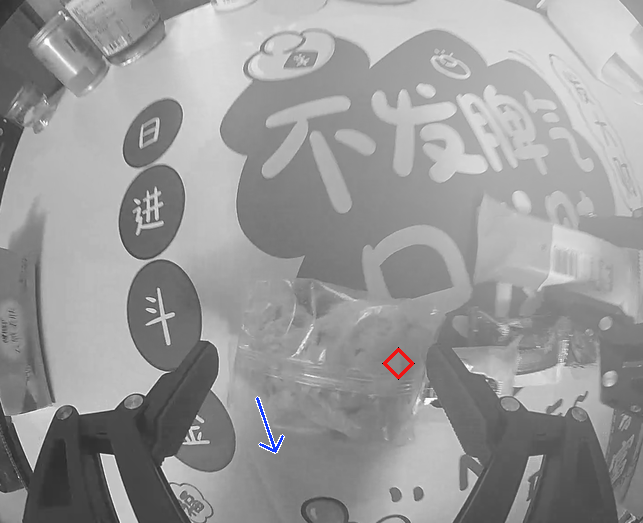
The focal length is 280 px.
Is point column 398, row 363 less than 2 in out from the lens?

nope

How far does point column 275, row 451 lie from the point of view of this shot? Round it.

5 in

